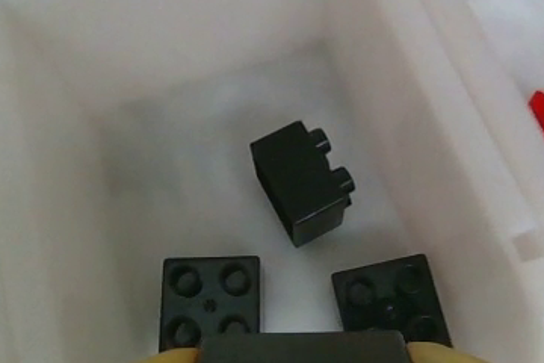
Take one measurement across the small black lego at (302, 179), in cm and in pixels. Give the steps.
Physical size ≈ 2.1 cm
Edges: (269, 198), (328, 166)
Size in the image = √((328 − 269)² + (198 − 166)²) = 67 px
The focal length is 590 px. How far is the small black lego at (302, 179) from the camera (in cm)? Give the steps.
Distance = focal length × physical size ÷ size in the image = 590 × 2.1 ÷ 67 = 18.5 cm
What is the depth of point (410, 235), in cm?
20.5
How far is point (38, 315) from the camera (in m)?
0.131
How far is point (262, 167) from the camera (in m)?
0.190
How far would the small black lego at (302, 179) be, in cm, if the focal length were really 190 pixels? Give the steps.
Distance = focal length × physical size ÷ size in the image = 190 × 2.1 ÷ 67 = 6.0 cm
